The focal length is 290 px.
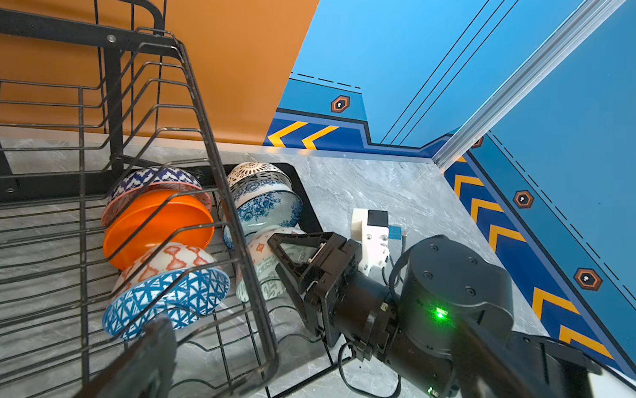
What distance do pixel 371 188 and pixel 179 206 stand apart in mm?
443

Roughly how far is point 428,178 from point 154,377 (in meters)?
0.810

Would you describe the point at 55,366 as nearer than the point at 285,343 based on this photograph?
Yes

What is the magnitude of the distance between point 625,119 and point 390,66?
493 mm

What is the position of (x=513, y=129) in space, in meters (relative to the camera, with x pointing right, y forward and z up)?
(0.517, 0.750, 0.175)

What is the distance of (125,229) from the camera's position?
0.968ft

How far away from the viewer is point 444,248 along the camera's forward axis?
8.82 inches

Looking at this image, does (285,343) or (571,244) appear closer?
(285,343)

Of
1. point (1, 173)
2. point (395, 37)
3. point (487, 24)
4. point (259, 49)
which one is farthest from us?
point (487, 24)

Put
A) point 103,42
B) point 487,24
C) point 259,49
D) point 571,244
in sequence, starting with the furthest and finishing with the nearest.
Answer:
1. point 571,244
2. point 487,24
3. point 259,49
4. point 103,42

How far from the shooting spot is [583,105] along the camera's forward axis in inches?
24.78

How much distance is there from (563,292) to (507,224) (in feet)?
0.576

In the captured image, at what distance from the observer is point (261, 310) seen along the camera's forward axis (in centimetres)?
15.5

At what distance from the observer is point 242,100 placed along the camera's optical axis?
0.507 meters

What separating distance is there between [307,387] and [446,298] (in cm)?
26.8

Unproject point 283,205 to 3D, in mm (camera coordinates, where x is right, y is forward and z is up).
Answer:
(-55, 450, -8)

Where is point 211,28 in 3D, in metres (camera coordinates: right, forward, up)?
(-0.152, 0.390, 0.229)

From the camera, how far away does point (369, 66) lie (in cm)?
54.2

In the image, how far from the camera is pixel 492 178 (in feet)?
2.639

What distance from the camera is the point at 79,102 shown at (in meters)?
0.392

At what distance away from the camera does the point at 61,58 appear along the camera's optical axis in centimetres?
36.0

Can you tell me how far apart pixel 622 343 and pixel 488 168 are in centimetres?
42.5

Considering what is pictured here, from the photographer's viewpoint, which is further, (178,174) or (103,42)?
(178,174)
